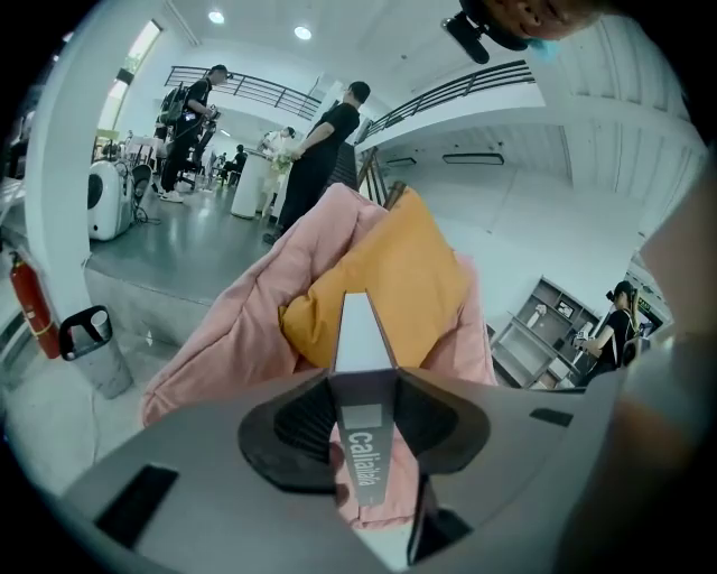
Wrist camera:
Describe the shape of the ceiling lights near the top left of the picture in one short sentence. The ceiling lights are round.
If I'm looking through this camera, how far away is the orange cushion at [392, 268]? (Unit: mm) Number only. 352
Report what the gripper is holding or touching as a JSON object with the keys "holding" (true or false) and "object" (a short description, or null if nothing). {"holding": true, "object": "grey and white box-like object with lettering on its side"}
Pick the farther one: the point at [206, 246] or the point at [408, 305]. point at [206, 246]
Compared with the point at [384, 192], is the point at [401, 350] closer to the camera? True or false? True
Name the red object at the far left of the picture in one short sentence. It is a fire extinguisher.
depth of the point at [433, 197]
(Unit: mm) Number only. 3273
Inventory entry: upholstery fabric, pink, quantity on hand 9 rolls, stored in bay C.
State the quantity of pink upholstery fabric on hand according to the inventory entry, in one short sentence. There are 9 rolls on hand.
